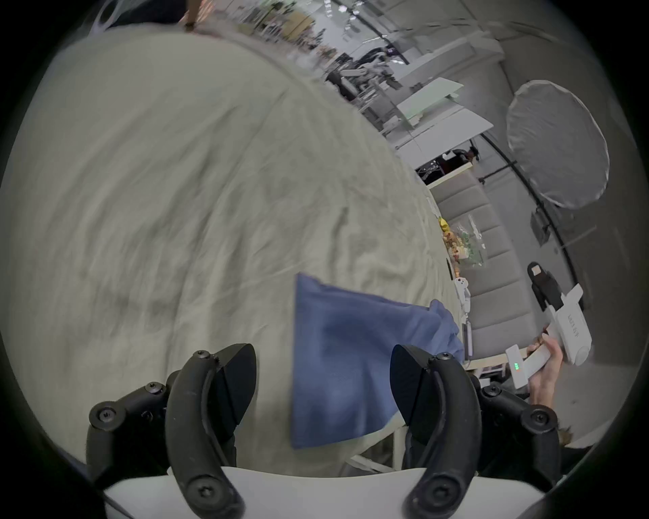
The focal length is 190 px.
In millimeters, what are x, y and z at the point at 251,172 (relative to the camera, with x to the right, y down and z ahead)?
(-73, -87, 170)

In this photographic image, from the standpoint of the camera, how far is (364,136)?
538 mm

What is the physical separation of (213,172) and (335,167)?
205 millimetres

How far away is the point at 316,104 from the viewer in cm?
37.9

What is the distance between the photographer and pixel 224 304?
11.6 centimetres

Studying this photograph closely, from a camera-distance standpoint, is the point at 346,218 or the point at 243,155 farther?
the point at 346,218

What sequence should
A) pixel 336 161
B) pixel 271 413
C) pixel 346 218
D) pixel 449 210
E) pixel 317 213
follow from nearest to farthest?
1. pixel 271 413
2. pixel 317 213
3. pixel 346 218
4. pixel 336 161
5. pixel 449 210

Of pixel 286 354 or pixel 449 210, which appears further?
pixel 449 210

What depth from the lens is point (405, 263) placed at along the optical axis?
0.35m

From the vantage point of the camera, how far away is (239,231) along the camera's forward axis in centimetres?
14.3

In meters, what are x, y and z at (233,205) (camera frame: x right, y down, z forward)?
(-0.076, -0.046, 0.146)

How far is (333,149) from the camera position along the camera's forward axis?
0.32 metres

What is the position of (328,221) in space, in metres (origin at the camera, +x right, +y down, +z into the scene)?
(0.004, -0.046, 0.226)

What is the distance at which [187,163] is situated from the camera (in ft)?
0.41

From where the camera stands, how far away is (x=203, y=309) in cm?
10.6

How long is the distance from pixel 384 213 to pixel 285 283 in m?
0.28

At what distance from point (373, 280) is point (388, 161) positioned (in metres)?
0.56

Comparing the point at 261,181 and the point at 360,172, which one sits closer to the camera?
the point at 261,181

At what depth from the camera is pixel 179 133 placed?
0.403 ft

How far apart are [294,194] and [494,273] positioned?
40.01 inches

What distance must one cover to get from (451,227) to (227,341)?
3.290ft

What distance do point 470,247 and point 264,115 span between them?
2.984 ft

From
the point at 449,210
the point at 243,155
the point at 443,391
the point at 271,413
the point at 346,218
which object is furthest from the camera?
the point at 449,210
